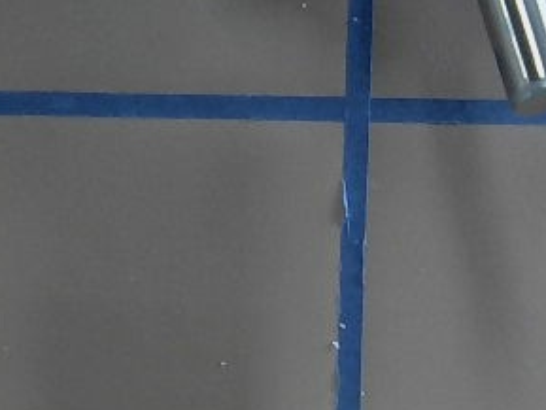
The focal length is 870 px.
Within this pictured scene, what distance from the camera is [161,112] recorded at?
0.366 m

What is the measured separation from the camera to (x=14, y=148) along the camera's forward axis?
37.2 centimetres

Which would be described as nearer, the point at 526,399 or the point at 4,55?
the point at 526,399

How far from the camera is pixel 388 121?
355 mm

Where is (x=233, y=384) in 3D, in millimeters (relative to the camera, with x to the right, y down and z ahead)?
(-16, 73, 353)

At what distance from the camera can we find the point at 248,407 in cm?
35.1

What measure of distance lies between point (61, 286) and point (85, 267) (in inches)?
0.51

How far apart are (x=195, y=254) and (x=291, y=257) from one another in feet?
0.129

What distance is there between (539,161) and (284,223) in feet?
0.346

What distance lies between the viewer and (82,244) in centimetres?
36.5

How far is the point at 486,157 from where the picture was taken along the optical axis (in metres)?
0.349

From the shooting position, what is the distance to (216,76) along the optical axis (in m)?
0.365

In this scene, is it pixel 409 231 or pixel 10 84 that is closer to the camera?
pixel 409 231

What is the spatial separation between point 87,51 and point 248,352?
13.9cm

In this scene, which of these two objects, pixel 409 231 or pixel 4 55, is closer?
pixel 409 231

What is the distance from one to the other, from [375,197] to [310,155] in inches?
1.22

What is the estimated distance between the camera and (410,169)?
352mm

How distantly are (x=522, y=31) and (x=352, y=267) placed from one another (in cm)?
13.7

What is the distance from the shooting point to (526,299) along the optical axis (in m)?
0.342

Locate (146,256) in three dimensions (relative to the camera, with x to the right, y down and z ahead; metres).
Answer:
(-0.051, 0.021, 0.362)

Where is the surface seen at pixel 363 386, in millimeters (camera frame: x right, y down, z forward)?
(36, 73, 346)
